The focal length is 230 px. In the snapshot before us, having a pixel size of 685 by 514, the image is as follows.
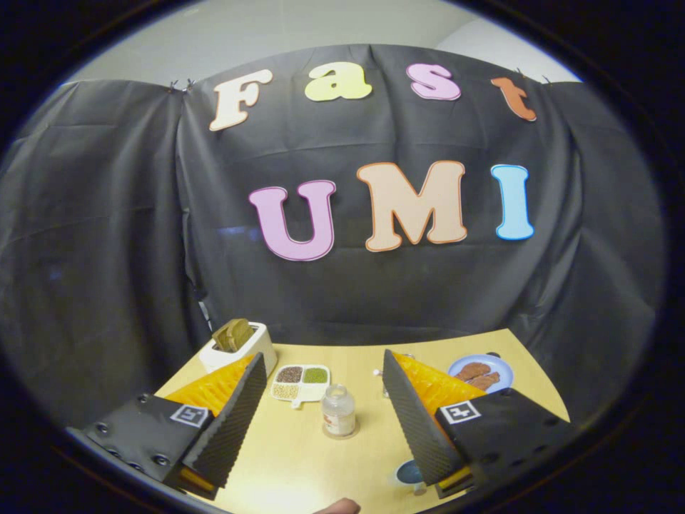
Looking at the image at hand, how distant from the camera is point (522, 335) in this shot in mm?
677

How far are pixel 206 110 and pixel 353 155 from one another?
670mm

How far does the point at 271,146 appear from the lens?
0.678m

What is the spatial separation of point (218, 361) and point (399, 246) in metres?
0.624

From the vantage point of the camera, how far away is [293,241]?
752 millimetres

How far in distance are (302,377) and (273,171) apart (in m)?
0.715

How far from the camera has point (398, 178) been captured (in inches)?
26.29

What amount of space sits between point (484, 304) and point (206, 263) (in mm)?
1063

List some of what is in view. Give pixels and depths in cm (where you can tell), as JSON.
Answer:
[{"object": "juice bottle", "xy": [338, 410], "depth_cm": 31.5}, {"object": "table", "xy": [295, 457]}, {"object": "blue disc", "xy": [408, 471]}, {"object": "white box", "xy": [260, 347], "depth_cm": 52.5}]

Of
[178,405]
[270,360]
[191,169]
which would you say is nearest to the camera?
[178,405]

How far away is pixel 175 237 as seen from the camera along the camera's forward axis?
28.36 inches

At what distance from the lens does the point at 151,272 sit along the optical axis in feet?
2.043

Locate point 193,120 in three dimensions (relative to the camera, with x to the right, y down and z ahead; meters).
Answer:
(-0.591, -0.655, 0.645)

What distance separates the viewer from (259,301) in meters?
0.820

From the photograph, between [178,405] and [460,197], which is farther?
[460,197]

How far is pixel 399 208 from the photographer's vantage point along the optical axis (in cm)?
69.0

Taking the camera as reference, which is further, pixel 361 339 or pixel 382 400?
pixel 361 339

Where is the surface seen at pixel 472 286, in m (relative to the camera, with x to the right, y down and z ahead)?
(0.458, 0.114, 0.730)
